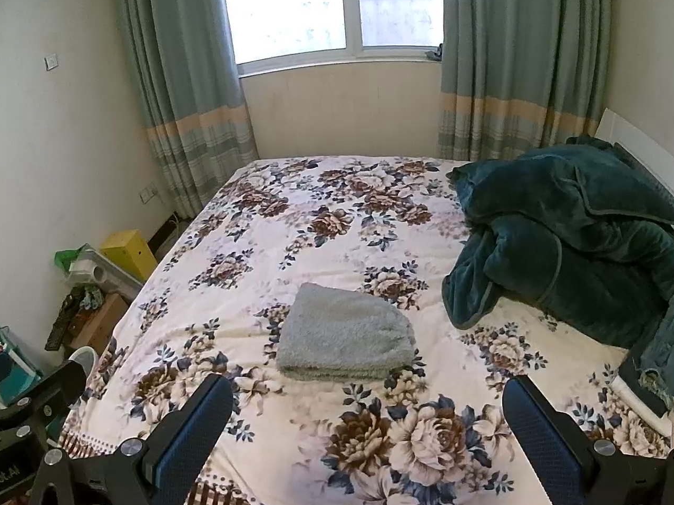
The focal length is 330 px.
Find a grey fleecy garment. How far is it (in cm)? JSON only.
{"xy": [345, 334], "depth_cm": 74.3}
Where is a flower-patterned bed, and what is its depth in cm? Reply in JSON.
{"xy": [290, 220], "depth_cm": 120.0}
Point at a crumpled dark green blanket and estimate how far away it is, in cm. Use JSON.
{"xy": [569, 231], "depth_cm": 73.4}
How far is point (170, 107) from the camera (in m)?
1.526
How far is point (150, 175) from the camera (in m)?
1.823
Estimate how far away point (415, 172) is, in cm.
139.3
